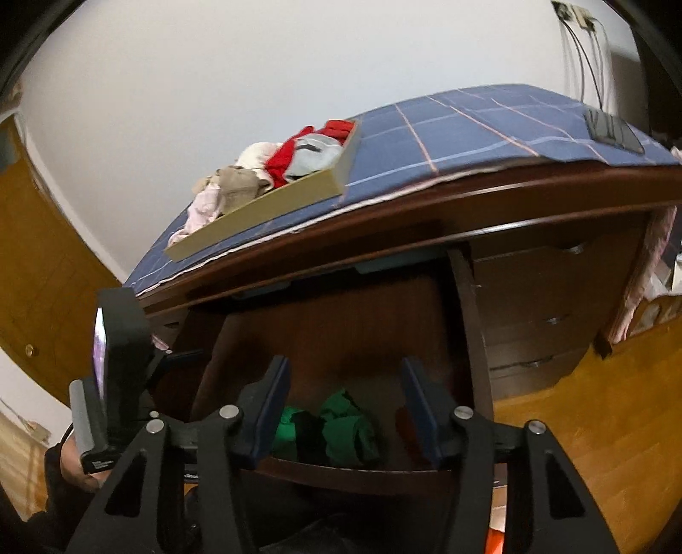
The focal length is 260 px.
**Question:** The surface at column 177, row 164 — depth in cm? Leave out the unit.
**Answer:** 70.0

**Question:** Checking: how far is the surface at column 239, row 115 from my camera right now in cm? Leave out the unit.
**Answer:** 58.4

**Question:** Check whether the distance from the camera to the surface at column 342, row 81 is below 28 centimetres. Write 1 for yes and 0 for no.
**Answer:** 0

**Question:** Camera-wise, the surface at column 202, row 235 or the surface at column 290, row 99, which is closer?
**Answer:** surface at column 202, row 235

